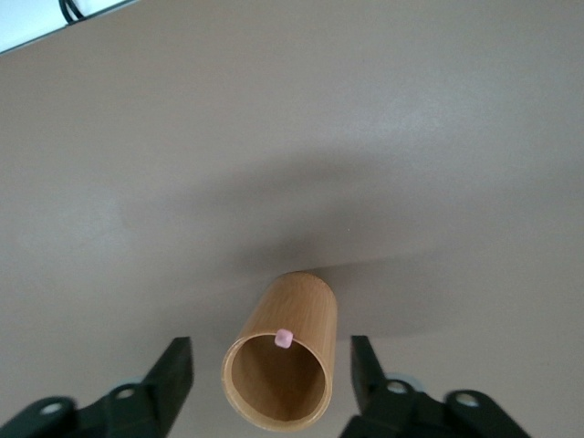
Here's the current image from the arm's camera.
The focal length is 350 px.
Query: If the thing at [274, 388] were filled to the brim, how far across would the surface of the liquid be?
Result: 7.6 centimeters
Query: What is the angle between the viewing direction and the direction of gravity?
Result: 14 deg
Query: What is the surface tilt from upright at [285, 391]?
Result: 1 deg
